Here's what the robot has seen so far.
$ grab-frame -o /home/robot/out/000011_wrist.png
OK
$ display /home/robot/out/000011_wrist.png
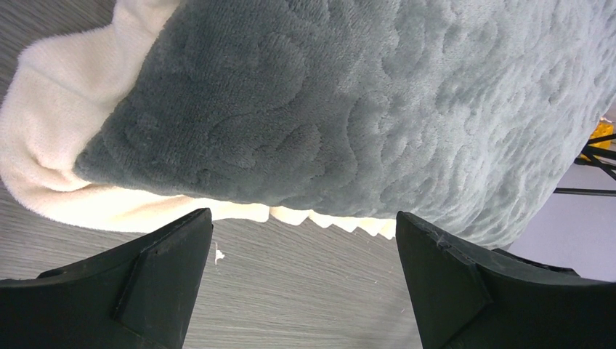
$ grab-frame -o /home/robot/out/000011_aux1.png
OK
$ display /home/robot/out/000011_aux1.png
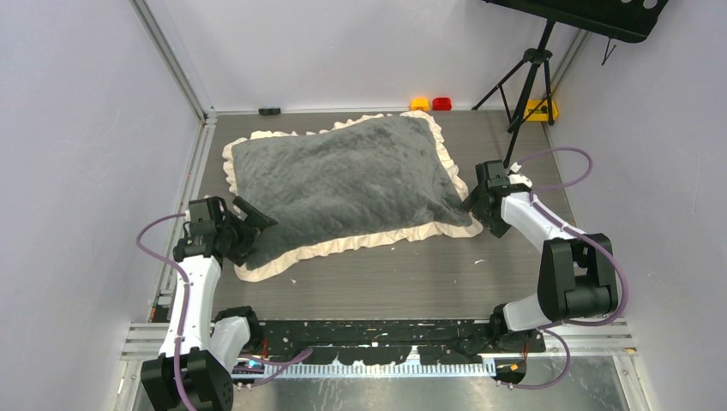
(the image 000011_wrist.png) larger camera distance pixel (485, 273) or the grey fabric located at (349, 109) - the grey fabric located at (349, 109)
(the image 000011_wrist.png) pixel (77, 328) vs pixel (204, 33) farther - pixel (204, 33)
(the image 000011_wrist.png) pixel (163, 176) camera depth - 15 centimeters
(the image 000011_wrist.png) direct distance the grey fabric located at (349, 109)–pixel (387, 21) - 4 centimeters
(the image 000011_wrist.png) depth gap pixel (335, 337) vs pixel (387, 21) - 32 centimeters
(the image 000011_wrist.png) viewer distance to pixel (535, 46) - 22 centimeters
